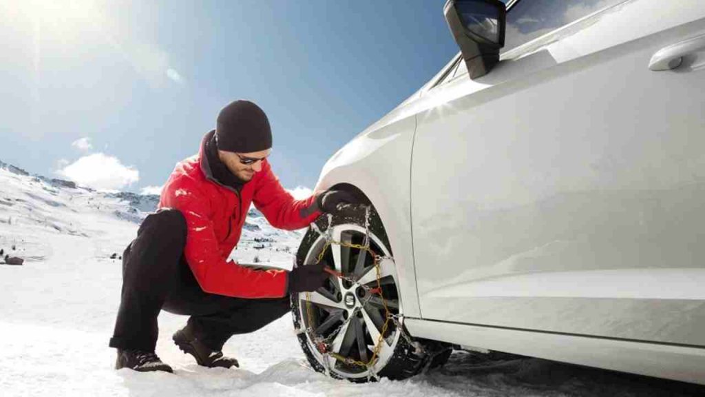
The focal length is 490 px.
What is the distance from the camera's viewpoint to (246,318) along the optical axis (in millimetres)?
2721

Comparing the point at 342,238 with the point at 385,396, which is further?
the point at 342,238

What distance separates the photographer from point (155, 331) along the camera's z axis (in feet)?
7.70

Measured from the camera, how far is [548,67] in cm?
142

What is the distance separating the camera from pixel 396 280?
1.94 meters

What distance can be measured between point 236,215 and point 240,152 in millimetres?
416

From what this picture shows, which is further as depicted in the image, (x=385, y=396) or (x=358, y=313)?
(x=358, y=313)

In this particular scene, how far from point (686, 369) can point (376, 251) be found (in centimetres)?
117

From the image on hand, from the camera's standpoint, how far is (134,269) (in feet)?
7.68

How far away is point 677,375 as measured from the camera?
1163 millimetres

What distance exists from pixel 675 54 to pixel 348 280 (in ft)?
4.82

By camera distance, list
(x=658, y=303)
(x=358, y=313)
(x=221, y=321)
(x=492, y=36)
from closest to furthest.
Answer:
(x=658, y=303) → (x=492, y=36) → (x=358, y=313) → (x=221, y=321)

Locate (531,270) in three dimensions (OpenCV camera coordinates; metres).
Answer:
(0.51, 0.21, 1.41)

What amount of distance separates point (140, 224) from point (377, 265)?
1207 mm

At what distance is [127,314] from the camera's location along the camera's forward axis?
2.31 m

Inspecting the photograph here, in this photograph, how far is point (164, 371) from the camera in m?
2.18

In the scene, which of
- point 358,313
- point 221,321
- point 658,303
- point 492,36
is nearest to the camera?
point 658,303

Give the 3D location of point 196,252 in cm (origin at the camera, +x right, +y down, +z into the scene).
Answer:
(-75, 26, 236)

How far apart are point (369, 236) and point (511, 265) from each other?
2.40 ft

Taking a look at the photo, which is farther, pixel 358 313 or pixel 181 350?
pixel 181 350

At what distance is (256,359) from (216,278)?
32.9 inches

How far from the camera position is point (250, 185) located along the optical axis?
2.91 metres

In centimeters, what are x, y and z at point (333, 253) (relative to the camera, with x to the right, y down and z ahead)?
(-9, 25, 227)
